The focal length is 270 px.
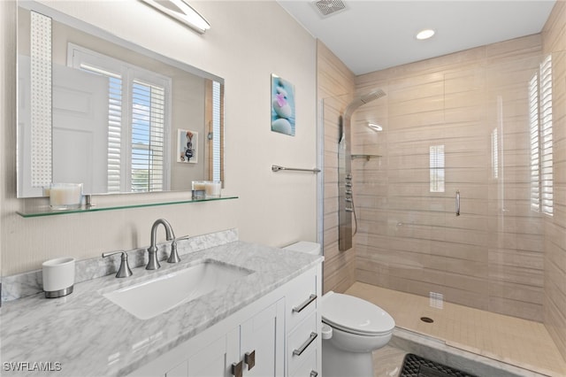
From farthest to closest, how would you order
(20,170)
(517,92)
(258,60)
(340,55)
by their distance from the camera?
(340,55) > (517,92) > (258,60) > (20,170)

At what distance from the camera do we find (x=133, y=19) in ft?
3.63

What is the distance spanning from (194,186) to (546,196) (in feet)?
8.07

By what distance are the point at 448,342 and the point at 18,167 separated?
2600mm

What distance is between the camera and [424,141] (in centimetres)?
257

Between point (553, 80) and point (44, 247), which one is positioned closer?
point (44, 247)

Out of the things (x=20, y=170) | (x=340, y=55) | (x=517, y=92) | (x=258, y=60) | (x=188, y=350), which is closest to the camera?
(x=188, y=350)

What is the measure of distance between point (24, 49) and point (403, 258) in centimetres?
292

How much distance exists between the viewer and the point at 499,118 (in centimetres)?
221

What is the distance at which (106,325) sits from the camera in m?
0.67

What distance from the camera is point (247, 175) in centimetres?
166

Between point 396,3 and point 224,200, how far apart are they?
188 centimetres

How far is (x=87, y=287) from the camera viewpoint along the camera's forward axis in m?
0.89

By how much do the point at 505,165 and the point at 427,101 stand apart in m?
0.87

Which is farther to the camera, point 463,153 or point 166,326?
point 463,153

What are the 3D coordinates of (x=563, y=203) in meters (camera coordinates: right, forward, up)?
(1.85, 1.79, -0.10)

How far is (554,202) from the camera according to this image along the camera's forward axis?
1928 mm

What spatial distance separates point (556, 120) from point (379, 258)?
1.72 meters

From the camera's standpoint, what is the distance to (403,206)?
8.60 ft

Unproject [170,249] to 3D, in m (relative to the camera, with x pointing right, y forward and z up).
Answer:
(-0.50, 1.19, -0.27)

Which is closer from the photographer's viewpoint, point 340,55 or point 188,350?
point 188,350

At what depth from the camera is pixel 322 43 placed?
2516 millimetres

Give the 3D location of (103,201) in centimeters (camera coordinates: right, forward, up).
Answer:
(-67, 101, -5)
